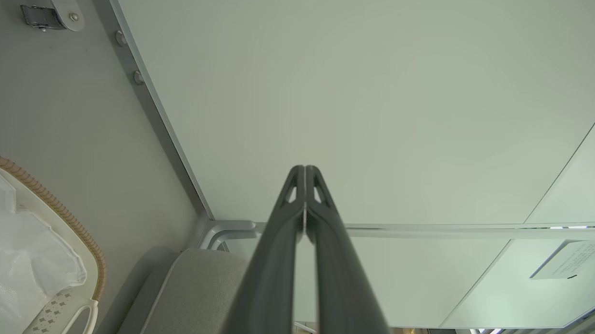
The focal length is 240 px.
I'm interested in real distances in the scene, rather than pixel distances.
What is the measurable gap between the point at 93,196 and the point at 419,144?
79.1cm

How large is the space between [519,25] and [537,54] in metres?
0.08

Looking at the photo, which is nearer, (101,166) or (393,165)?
(101,166)

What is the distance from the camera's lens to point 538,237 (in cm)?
76.4

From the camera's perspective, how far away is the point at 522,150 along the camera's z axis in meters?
0.59

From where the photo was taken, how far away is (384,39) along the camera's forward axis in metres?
0.47

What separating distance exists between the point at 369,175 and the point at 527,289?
100.0cm

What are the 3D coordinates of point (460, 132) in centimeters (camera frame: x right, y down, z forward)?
(41.1, -8.7, 57.9)

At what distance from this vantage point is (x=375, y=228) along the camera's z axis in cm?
85.2

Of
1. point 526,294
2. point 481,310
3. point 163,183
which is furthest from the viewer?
point 481,310

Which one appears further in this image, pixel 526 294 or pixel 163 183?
pixel 526 294

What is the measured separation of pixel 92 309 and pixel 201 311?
0.768 ft

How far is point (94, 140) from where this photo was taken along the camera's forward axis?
1.656ft

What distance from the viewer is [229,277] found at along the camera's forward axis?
607 mm

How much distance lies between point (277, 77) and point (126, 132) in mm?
415

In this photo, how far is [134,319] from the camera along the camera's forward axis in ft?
1.77

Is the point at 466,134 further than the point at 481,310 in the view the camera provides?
No

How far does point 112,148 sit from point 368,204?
0.74 m

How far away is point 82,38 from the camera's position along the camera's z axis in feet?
1.53

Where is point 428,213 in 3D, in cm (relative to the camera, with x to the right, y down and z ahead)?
(43.7, 15.6, 77.9)

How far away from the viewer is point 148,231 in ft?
2.20

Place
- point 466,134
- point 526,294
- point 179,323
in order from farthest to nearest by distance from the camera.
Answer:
point 526,294 → point 466,134 → point 179,323

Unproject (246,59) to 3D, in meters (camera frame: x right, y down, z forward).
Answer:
(-0.114, -0.245, 0.523)
